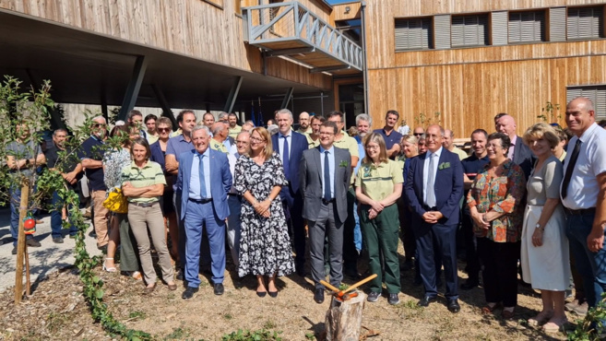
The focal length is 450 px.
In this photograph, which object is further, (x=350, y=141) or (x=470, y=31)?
(x=470, y=31)

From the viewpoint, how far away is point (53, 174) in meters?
4.45

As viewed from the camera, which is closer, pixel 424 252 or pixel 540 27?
pixel 424 252

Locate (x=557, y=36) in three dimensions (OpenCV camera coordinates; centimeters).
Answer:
(926, -488, 1627)

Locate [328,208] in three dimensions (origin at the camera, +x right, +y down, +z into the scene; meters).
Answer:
(0.28, 0.41, 4.84)

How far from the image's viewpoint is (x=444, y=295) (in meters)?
4.92

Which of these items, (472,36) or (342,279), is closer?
(342,279)

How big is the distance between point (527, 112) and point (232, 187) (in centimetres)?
1469

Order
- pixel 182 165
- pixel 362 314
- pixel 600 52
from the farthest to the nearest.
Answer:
pixel 600 52
pixel 182 165
pixel 362 314

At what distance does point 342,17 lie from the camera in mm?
19031

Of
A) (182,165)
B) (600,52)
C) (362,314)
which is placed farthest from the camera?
(600,52)

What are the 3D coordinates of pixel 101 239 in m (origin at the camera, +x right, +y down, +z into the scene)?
(-2.70, 0.92, 6.00)

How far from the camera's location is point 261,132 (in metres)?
4.76

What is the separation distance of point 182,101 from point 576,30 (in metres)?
16.3

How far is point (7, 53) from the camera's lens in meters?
8.27

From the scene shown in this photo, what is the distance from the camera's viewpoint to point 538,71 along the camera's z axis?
1634 centimetres

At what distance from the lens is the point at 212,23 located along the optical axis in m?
9.92

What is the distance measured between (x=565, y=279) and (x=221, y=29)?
8.69 m

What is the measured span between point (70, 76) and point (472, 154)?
10.4m

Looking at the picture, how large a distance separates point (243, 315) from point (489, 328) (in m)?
2.35

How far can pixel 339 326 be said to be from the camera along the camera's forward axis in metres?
3.69

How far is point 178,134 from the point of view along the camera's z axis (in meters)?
6.25

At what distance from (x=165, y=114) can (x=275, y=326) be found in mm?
12729
